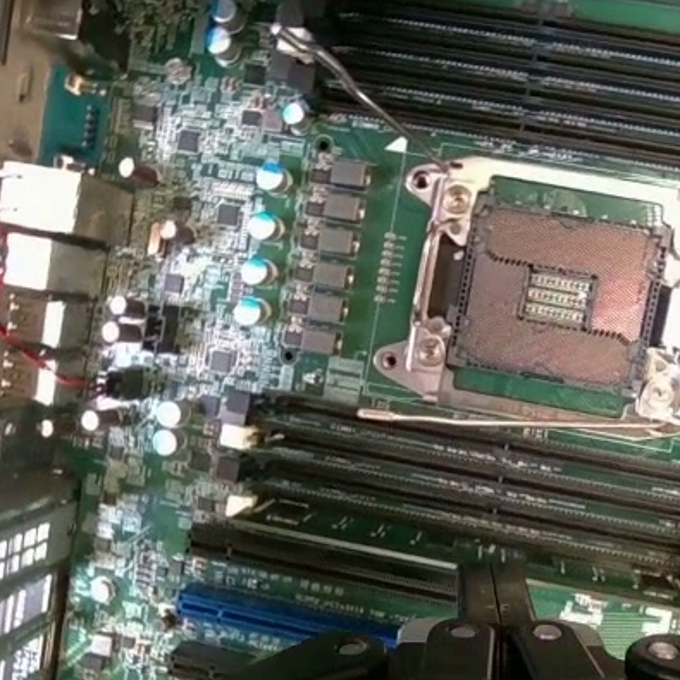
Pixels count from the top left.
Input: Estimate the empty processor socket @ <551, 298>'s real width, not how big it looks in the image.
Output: Roughly 5.8 centimetres
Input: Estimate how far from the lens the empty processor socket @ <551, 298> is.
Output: Roughly 20.6 centimetres
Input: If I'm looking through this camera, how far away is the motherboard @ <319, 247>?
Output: Roughly 20.6 centimetres
